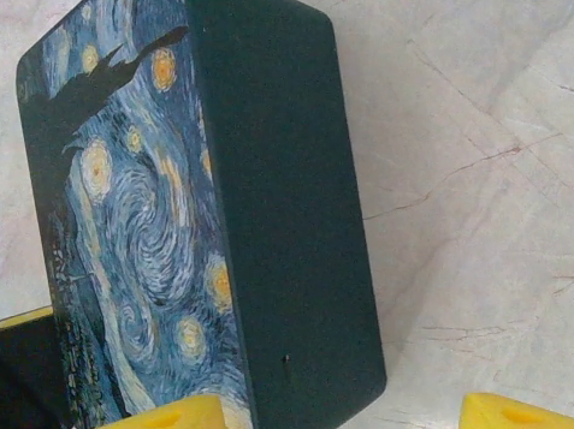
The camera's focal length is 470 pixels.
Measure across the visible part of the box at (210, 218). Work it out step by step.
True size ~ 14.0 cm
Endpoints: (43, 244), (358, 196)
Apparent size = sqrt((358 - 43)**2 + (244 - 196)**2) = 319 px
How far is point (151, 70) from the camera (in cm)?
14.7
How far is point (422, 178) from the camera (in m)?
0.179
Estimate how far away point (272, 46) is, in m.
0.158
